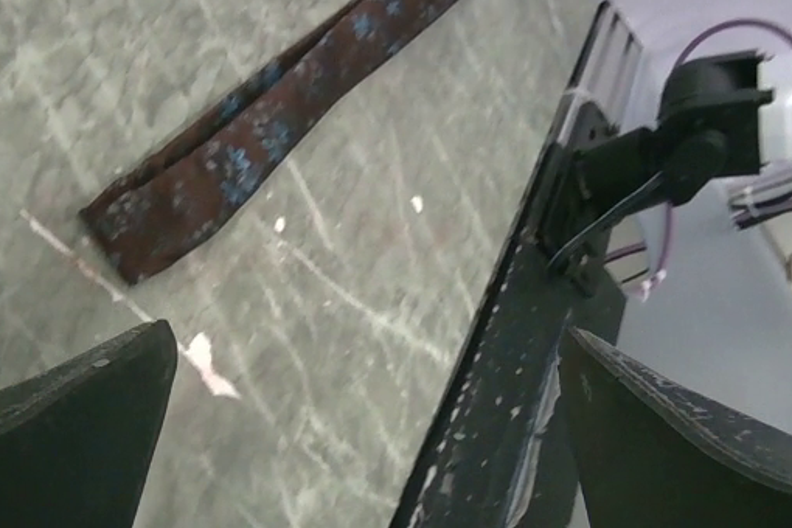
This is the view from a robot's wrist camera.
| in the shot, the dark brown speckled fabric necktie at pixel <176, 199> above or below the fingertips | above |
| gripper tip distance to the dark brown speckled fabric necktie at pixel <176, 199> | 16.2 centimetres |
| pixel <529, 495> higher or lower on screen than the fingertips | lower |
